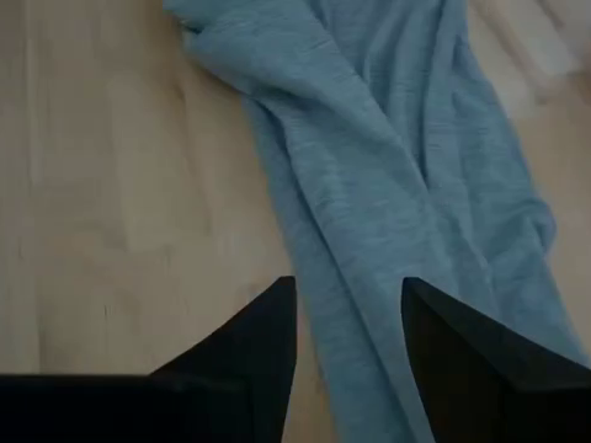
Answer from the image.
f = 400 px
Prompt: Depth of the surface at [202, 41] from the viewer? A rough figure will do.
Response: 0.25 m, roughly.

Prompt: Depth of the surface at [36, 52] from the viewer? A rough figure will do.
Response: 0.27 m, roughly.

Prompt: Depth of the surface at [62, 143] from the viewer? A rough figure will do.
Response: 0.24 m, roughly.

